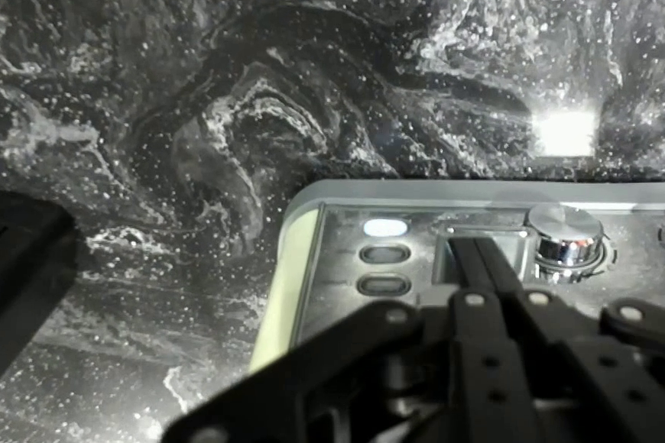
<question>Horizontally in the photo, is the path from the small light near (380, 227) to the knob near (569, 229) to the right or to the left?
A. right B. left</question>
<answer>A.</answer>
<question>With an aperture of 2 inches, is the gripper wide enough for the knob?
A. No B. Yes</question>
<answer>B.</answer>
